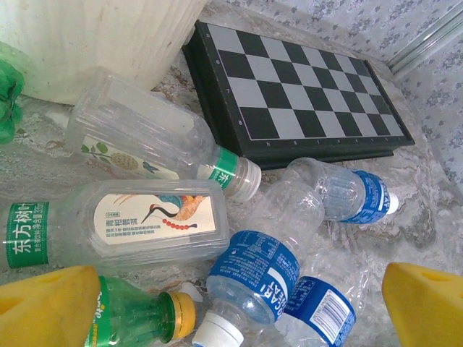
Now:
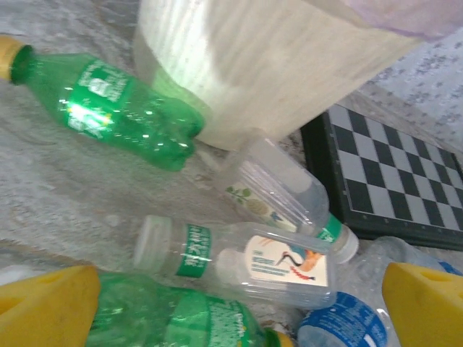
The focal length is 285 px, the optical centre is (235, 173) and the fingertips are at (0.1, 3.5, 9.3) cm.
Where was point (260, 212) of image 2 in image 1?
[132, 167]
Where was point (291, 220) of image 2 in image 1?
[167, 166]
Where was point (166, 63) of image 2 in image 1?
out of view
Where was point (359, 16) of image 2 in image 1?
out of view
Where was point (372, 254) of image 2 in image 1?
[282, 181]
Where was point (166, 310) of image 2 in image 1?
out of view
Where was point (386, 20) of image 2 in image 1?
out of view
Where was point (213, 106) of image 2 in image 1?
[25, 48]
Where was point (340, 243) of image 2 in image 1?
[240, 178]
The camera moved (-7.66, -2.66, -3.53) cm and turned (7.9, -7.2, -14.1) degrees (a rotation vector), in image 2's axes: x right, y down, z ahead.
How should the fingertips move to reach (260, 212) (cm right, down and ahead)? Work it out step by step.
Match in image 1: (132, 167)
Lens distortion: small
Corrected for the turn = (132, 167) rotated by (-7.9, 7.2, 14.1) degrees = (170, 186)
Disparity in x = 170 - 260 = -90 px
Pixels from centre = 170 - 235 = -65 px
Depth = (focal length * move right - pixels from centre * move ahead) / disparity = (285 * (-7.66) - (-65) * (-3.53)) / (-90) = (-2183.1 - 229.45) / (-90) = -2412.55 / (-90) = 26.8 cm
Right of the camera = (x - centre x) * depth / focal length = (260 - 235) * 26.8 / 285 = 2.4 cm
Down from the camera = (y - centre y) * depth / focal length = (212 - 173) * 26.8 / 285 = 3.7 cm
Offset = (right, down, depth) - fingertips = (2.4, 3.7, 26.8) - (0.1, 3.5, 9.3) = (2.3, 0.2, 17.5) cm
Between the fingers? no
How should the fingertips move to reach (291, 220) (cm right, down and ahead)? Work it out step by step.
Match in image 1: (167, 166)
Lens distortion: small
Corrected for the turn = (167, 166) rotated by (-7.9, 7.2, 14.1) degrees = (202, 193)
Disparity in x = 202 - 291 = -89 px
Pixels from centre = 202 - 235 = -33 px
Depth = (focal length * move right - pixels from centre * move ahead) / disparity = (285 * (-7.66) - (-33) * (-3.53)) / (-89) = (-2183.1 - 116.49) / (-89) = -2299.59 / (-89) = 25.8 cm
Right of the camera = (x - centre x) * depth / focal length = (291 - 235) * 25.8 / 285 = 5.1 cm
Down from the camera = (y - centre y) * depth / focal length = (220 - 173) * 25.8 / 285 = 4.3 cm
Offset = (right, down, depth) - fingertips = (5.1, 4.3, 25.8) - (0.1, 3.5, 9.3) = (5.0, 0.8, 16.5) cm
Between the fingers? no
